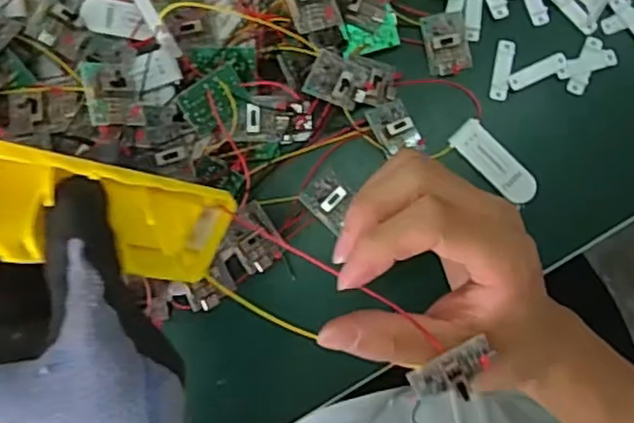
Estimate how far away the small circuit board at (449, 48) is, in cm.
39.9
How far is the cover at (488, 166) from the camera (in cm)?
39.0
